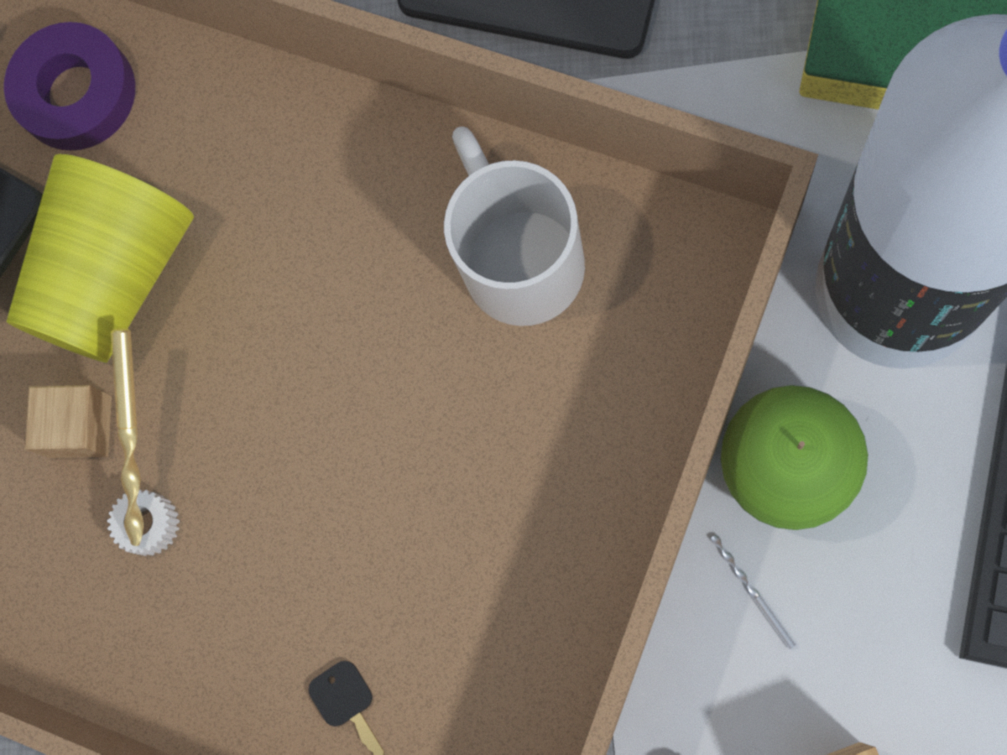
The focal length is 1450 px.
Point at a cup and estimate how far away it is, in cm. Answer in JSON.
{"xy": [93, 255], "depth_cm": 74.0}
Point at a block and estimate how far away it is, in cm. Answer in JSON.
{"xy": [68, 421], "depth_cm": 76.1}
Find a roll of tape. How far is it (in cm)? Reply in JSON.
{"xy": [60, 57], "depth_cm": 82.4}
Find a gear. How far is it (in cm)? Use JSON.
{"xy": [158, 529], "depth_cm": 76.1}
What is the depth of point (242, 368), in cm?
79.2
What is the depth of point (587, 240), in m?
0.79
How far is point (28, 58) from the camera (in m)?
0.82
